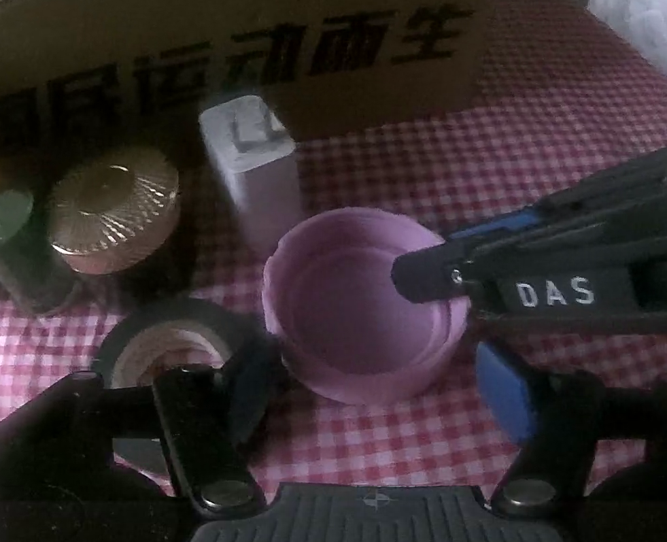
Question: What's the spatial distance between pixel (196, 475) and pixel (210, 122)?
[1] 6 centimeters [2] 15 centimeters [3] 23 centimeters [4] 10 centimeters
Answer: [2] 15 centimeters

Question: Determine the distance from pixel (438, 213) to pixel (619, 379).
[1] 16 centimeters [2] 10 centimeters [3] 7 centimeters
Answer: [2] 10 centimeters

Question: In three-dimensional space, how far apart are pixel (472, 167) and pixel (52, 181)?
[1] 20 centimeters [2] 42 centimeters
Answer: [1] 20 centimeters

